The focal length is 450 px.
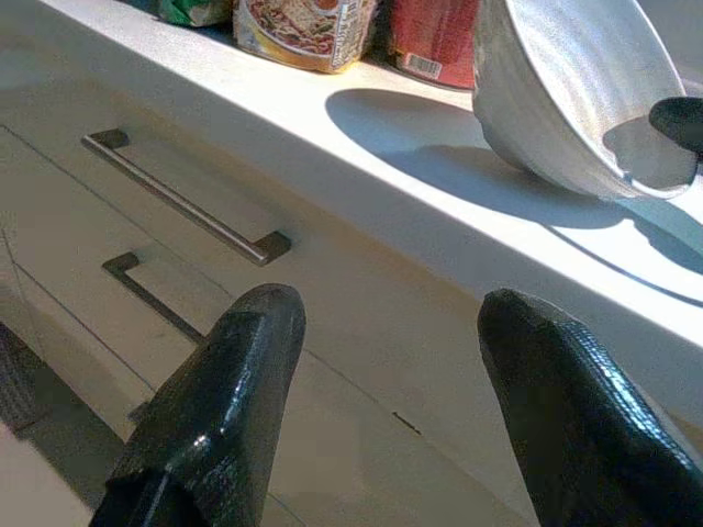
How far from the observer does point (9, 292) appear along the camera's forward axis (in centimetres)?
76.2

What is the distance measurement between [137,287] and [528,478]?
415 millimetres

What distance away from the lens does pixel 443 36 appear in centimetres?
37.7

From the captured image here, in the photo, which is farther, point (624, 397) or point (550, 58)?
point (550, 58)

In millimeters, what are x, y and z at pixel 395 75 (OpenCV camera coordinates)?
(36, -169, 396)

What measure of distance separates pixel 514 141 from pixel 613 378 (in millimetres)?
199

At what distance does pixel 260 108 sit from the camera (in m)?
0.265

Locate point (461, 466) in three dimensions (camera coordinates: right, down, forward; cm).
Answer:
(7.1, 13.4, 29.8)

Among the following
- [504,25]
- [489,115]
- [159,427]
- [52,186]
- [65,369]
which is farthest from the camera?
[65,369]

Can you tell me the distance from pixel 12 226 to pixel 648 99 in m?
0.729

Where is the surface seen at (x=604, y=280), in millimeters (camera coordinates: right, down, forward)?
(111, 7, 199)

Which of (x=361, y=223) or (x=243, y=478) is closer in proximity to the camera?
(x=243, y=478)

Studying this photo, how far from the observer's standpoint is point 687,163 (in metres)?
0.250

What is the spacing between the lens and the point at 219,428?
5.9 cm

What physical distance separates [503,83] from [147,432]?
0.725ft

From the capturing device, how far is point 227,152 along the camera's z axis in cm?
28.6

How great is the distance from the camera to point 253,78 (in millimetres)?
304

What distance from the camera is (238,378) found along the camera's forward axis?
0.065 meters

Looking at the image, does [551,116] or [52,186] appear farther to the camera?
[52,186]

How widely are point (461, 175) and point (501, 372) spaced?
0.180m

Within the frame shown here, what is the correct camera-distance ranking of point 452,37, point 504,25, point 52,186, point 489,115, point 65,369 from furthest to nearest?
point 65,369, point 52,186, point 452,37, point 489,115, point 504,25

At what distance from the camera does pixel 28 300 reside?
717 mm

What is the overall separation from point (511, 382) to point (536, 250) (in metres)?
0.133
